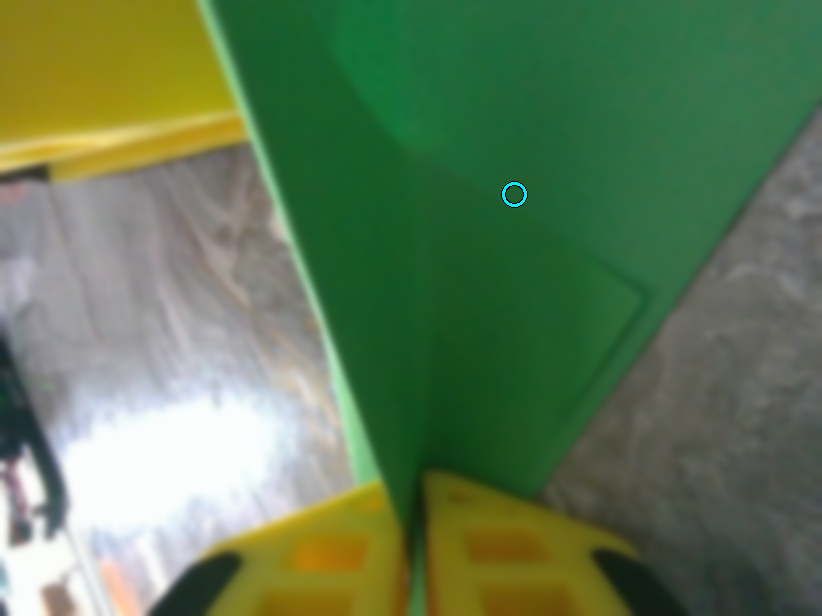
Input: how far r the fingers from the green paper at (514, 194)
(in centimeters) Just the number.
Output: 5.8
